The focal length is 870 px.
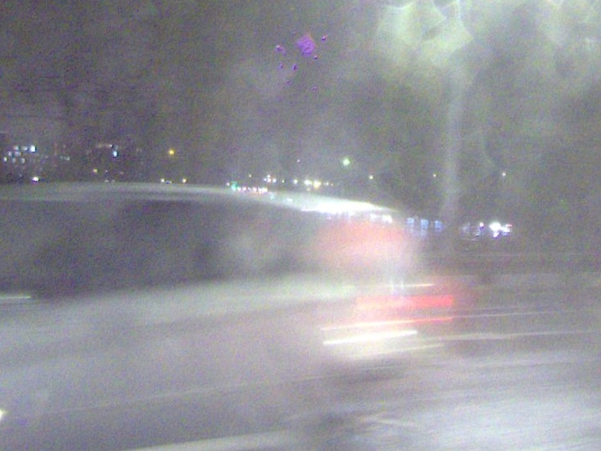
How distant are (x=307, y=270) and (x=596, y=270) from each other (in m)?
12.6

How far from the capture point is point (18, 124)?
19396 mm

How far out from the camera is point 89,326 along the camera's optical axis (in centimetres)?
416

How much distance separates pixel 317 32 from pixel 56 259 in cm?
1748

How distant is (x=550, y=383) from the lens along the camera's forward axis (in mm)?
7964

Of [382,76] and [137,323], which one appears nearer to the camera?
[137,323]

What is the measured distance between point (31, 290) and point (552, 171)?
71.6 ft

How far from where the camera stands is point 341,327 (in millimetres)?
4894

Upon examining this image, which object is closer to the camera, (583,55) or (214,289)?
(214,289)

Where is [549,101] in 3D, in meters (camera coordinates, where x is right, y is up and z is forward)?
(6.54, 3.17, 24.23)

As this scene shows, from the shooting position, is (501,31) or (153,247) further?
(501,31)

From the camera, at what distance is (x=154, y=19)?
20552mm

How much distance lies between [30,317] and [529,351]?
6688mm

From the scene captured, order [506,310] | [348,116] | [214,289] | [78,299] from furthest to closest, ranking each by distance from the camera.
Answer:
[348,116] > [506,310] > [214,289] > [78,299]

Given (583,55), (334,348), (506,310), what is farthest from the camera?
(583,55)

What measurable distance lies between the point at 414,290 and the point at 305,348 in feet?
2.75

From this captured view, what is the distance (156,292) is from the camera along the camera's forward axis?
436cm

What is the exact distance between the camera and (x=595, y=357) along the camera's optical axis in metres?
9.41

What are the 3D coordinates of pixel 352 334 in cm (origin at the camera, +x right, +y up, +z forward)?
(28, -58, 493)

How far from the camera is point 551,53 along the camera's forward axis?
76.6 ft

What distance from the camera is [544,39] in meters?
24.3

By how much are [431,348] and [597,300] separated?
10697mm

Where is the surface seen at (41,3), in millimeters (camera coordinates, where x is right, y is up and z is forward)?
(-4264, 3514, 13762)
